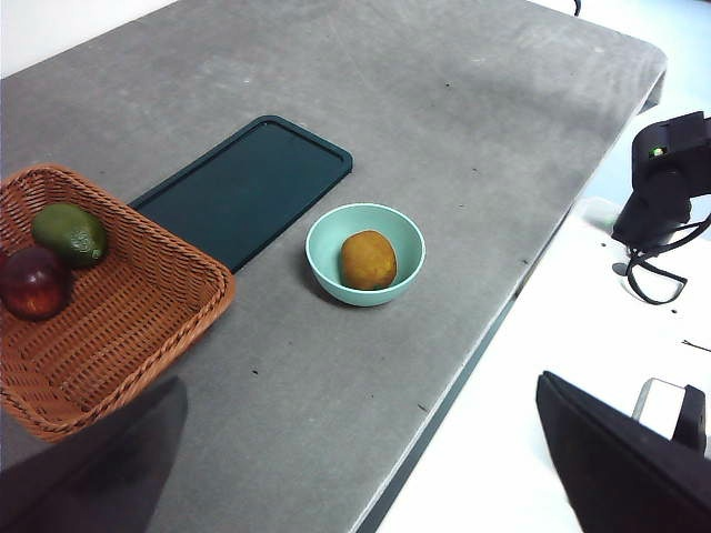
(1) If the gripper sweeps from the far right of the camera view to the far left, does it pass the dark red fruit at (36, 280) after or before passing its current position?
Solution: after
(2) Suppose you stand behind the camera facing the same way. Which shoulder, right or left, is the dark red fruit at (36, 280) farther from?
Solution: right
